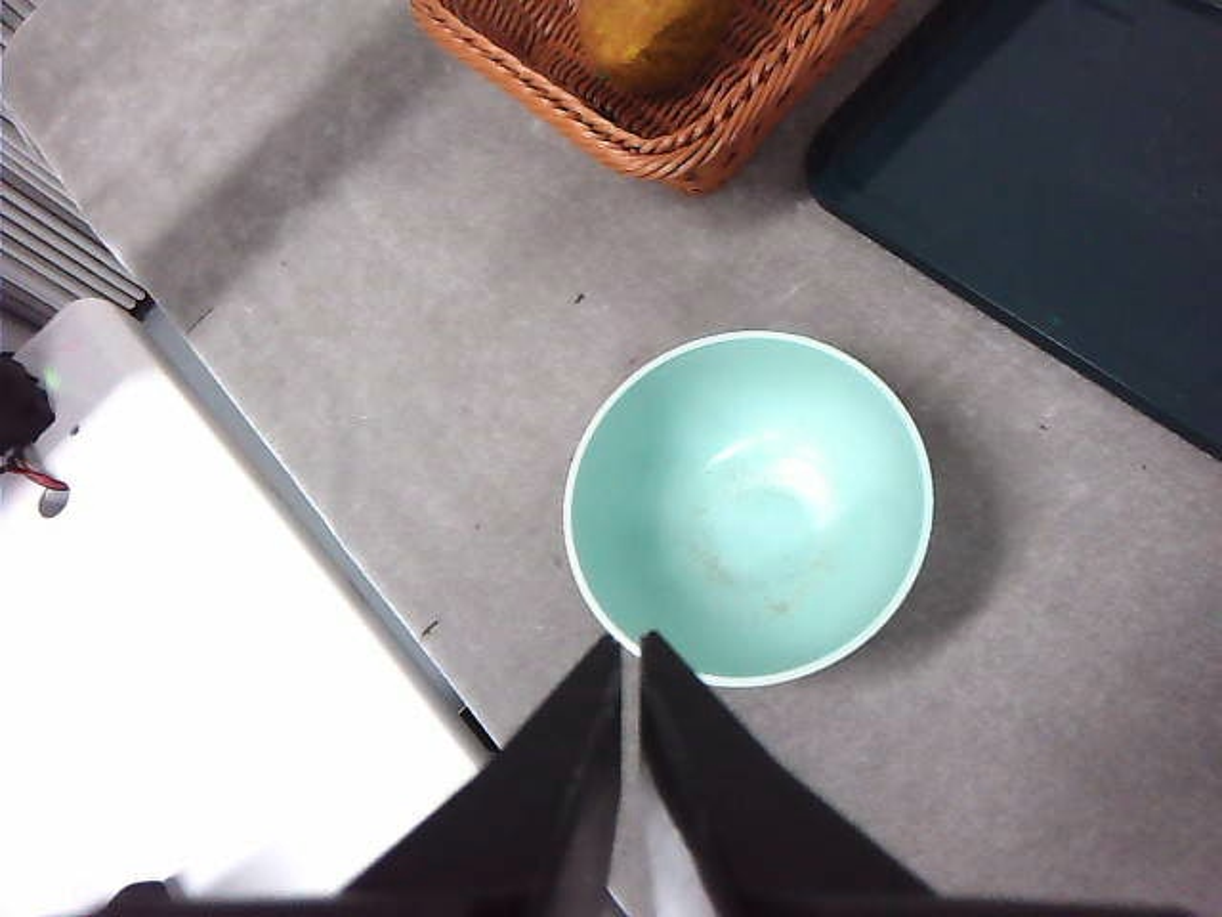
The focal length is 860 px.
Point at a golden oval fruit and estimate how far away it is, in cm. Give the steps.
Position in the image: (652, 33)
Edges: (583, 46), (716, 46)
Size in the image = 716 - 583 = 133 px
Real size: about 6.0 cm
Distance from the camera = focal length * real size / size in the image = 860 * 6.0 / 133 = 38.8 cm
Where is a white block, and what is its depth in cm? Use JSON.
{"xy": [170, 631], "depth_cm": 38.7}
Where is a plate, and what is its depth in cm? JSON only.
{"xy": [1070, 191], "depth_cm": 33.4}
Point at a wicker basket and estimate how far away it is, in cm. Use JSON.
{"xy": [667, 115], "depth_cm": 39.8}
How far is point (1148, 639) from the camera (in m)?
0.280
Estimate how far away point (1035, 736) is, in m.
0.280
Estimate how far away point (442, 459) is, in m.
0.380
